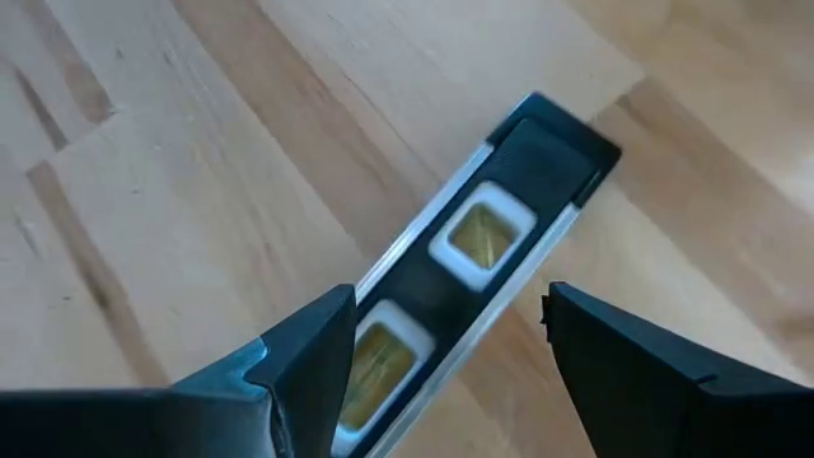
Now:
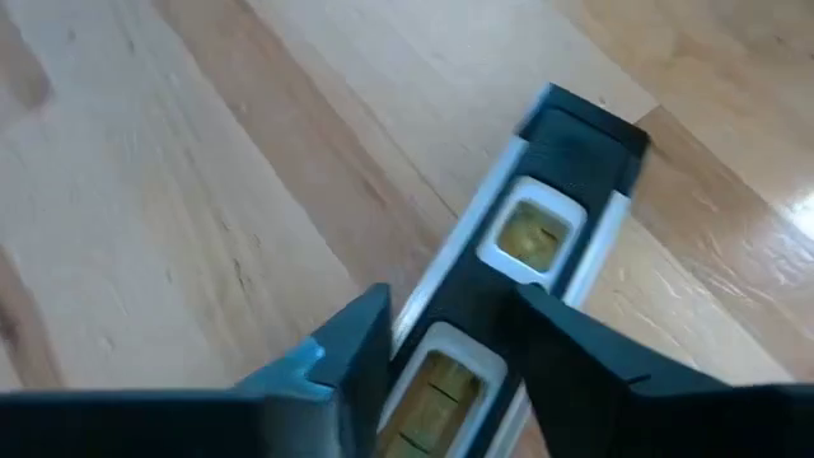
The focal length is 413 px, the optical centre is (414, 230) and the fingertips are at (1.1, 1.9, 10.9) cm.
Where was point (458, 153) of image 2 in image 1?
[451, 137]
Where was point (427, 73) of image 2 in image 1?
[426, 69]
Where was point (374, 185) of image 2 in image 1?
[375, 167]
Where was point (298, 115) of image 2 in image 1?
[309, 110]
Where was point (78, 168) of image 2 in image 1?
[138, 171]
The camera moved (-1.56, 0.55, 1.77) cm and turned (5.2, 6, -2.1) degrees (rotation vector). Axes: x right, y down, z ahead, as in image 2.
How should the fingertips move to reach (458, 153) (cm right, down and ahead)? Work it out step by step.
Match in image 1: (451, 137)
Lens distortion: small
With the camera's turn undone = (451, 137) rotated by (-5.2, -6, 2.1) degrees = (410, 177)
Parallax in x = 410 − 458 = -48 px
Pixels from centre = 410 − 414 = -4 px
Depth = (focal length × move right − pixels from centre × move ahead) / parallax = (413 × (-1.56) − (-4) × 1.77) / (-48) = (-644.28 − (-7.08)) / (-48) = -637.2 / (-48) = 13.3 cm
Right of the camera = (x − centre x) × depth / focal length = (458 − 414) × 13.3 / 413 = 1.4 cm
Down from the camera = (y − centre y) × depth / focal length = (153 − 230) × 13.3 / 413 = -2.5 cm
From the fingertips = (right, down, depth) − fingertips = (1.4, -2.5, 13.3) − (1.1, 1.9, 10.9) = (0.3, -4.4, 2.4) cm
Between the fingers? no
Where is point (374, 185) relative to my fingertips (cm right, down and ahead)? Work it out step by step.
Match in image 1: (375, 167)
Lens distortion: small
With the camera's turn undone = (375, 167) rotated by (-5.2, -6, 2.1) degrees = (333, 202)
Parallax in x = 333 − 374 = -41 px
Pixels from centre = 333 − 414 = -81 px
Depth = (focal length × move right − pixels from centre × move ahead) / parallax = (413 × (-1.56) − (-81) × 1.77) / (-41) = (-644.28 − (-143.37)) / (-41) = -500.91 / (-41) = 12.2 cm
Right of the camera = (x − centre x) × depth / focal length = (374 − 414) × 12.2 / 413 = -1.2 cm
Down from the camera = (y − centre y) × depth / focal length = (185 − 230) × 12.2 / 413 = -1.3 cm
From the fingertips = (right, down, depth) − fingertips = (-1.2, -1.3, 12.2) − (1.1, 1.9, 10.9) = (-2.3, -3.2, 1.3) cm
Between the fingers? no
